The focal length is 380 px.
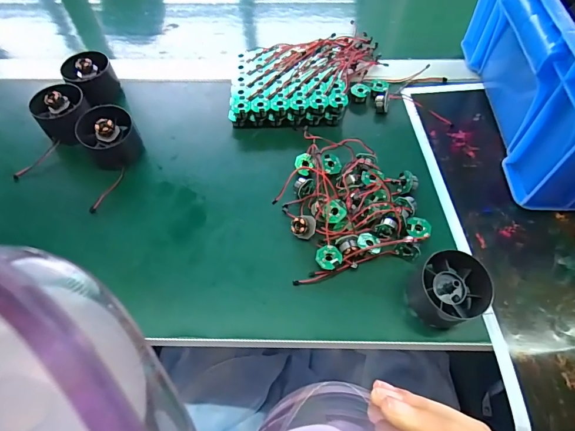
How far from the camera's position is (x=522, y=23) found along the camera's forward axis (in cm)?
32.8

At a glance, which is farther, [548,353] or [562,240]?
[562,240]

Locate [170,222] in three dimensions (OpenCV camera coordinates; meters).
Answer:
(-0.107, 0.006, 0.344)

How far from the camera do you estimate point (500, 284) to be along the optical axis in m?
0.305

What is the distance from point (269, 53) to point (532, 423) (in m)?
0.414

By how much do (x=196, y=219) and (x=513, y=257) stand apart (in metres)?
0.279

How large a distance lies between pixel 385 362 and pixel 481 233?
236 mm

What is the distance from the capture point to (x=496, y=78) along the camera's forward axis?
0.402 m

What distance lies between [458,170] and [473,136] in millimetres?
55

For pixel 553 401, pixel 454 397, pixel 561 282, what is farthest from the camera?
pixel 454 397

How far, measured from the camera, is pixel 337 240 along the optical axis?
1.026 feet

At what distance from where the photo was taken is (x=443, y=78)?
0.439 metres

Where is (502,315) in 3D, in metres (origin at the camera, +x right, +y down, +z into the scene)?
(0.168, 0.078, 0.292)

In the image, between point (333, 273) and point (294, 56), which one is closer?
point (333, 273)

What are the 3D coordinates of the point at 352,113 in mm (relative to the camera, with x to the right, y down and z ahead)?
(73, -116, 424)

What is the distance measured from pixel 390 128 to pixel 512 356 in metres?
0.244

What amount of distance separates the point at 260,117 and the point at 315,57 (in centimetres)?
9.9

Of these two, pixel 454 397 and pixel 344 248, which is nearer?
pixel 344 248

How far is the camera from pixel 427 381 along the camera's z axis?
48.7 centimetres

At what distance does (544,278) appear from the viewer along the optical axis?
12.11 inches

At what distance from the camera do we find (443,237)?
0.333 metres

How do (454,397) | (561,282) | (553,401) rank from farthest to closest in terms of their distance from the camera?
(454,397)
(561,282)
(553,401)

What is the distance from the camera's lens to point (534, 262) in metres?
0.316
